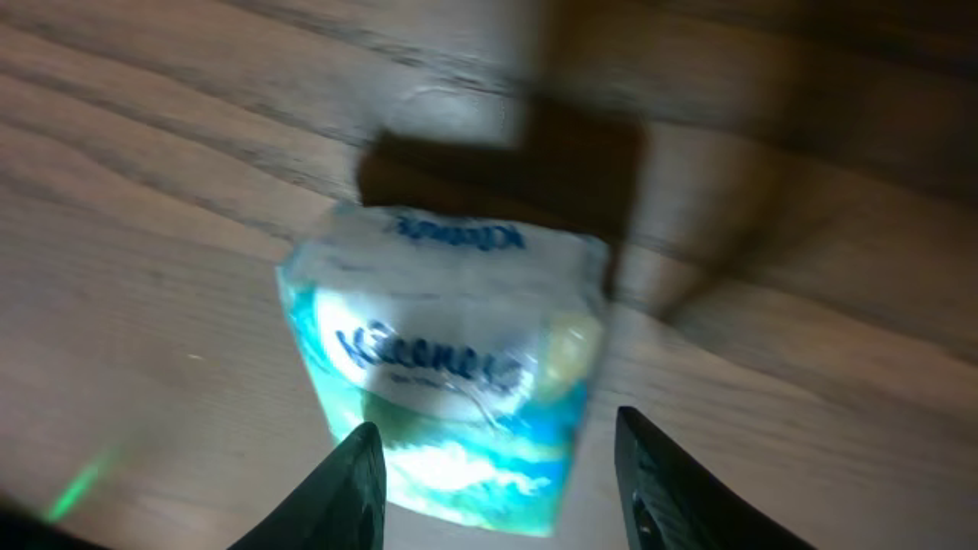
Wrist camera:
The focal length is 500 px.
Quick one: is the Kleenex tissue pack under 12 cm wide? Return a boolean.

True

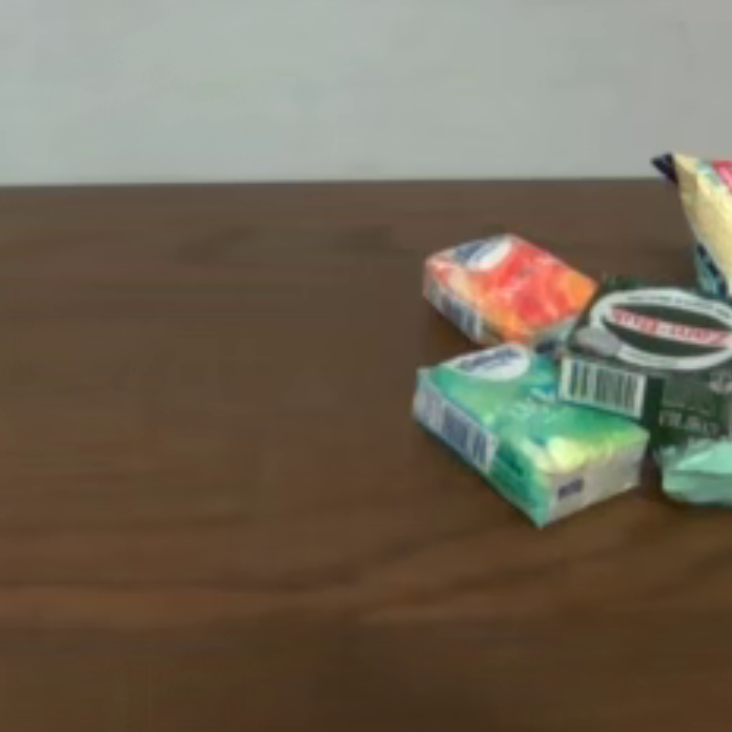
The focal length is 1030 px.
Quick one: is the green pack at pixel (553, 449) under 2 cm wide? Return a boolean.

False

